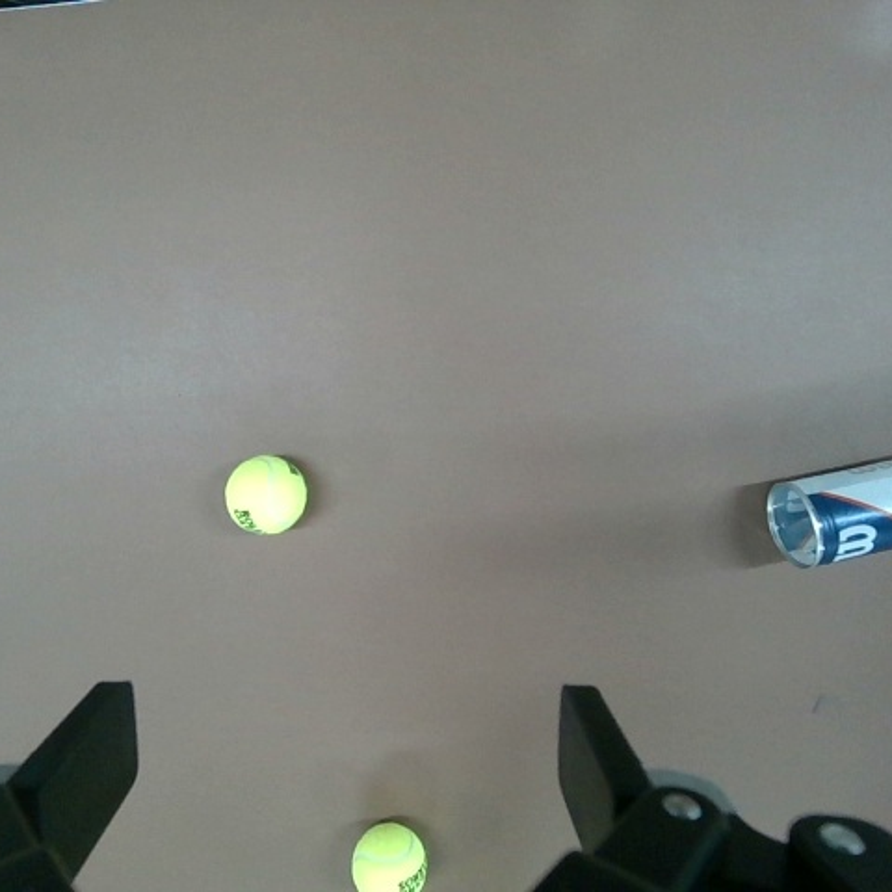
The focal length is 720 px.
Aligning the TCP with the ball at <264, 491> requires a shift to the left.
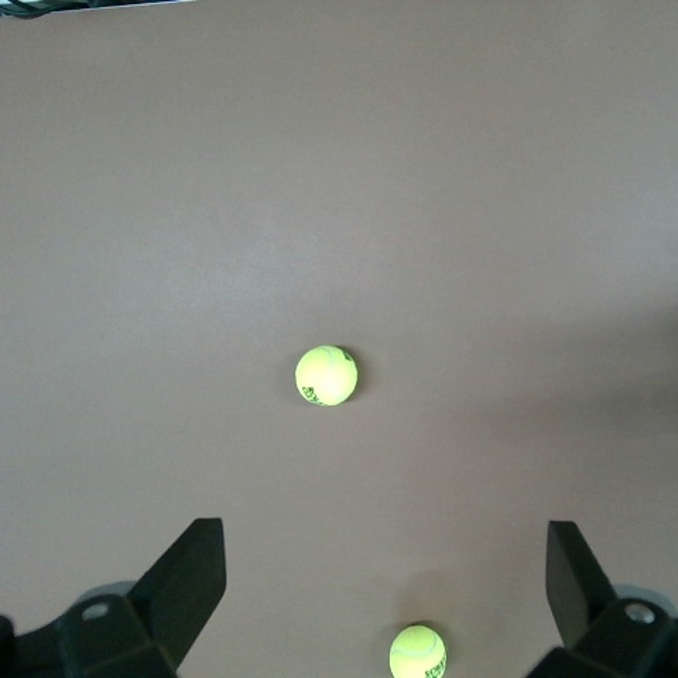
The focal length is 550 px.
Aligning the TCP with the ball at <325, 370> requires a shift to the left.
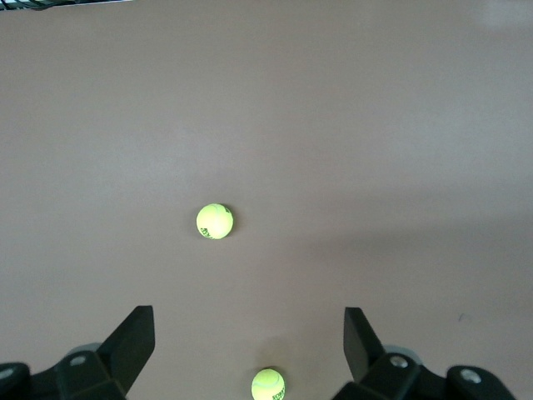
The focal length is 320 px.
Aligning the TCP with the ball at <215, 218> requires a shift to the left.
